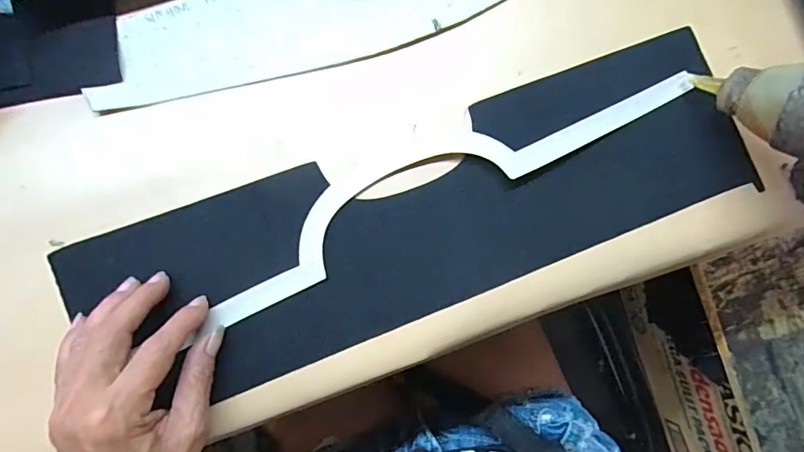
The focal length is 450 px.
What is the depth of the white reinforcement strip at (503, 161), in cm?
28.7
